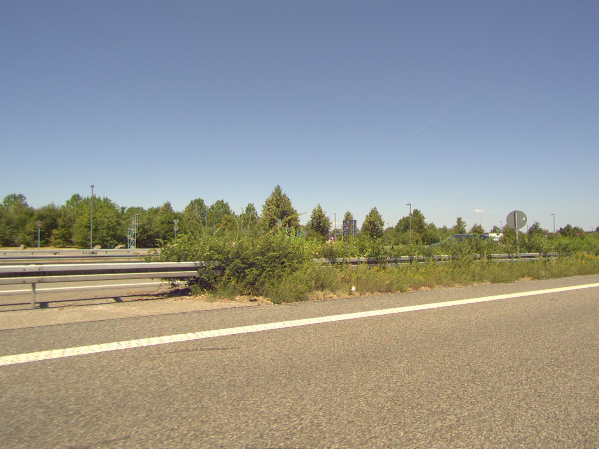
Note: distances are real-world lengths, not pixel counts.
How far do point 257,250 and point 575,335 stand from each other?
5.78 m

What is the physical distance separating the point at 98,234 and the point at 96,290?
36.1 metres

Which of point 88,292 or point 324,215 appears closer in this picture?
point 88,292

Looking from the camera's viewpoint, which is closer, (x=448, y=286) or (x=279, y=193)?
(x=448, y=286)

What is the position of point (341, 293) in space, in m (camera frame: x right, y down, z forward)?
(0.94, 1.48, 8.30)

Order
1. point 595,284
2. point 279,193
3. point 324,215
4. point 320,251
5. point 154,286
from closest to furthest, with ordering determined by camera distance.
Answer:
1. point 154,286
2. point 320,251
3. point 595,284
4. point 279,193
5. point 324,215

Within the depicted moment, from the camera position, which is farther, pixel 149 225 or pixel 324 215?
pixel 324 215

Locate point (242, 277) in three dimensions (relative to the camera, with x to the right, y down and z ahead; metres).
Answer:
(-1.24, 1.10, 7.87)

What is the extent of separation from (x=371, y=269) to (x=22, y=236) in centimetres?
4396

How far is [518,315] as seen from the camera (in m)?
6.65

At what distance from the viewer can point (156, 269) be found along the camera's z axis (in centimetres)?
743

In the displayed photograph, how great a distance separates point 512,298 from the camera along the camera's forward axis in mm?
8349

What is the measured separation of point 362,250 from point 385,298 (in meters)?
2.74

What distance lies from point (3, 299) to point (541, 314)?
33.5 feet

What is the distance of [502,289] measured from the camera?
957 cm

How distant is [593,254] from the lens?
55.0 ft

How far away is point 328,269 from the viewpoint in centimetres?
894

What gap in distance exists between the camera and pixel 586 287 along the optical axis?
34.2 feet

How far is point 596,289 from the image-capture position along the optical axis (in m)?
10.0

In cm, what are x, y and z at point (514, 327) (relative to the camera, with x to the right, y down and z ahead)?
(331, 153, 588)

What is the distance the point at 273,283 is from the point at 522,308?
4869 millimetres

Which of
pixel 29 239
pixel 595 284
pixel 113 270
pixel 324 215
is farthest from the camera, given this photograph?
pixel 324 215

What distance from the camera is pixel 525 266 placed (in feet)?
43.2
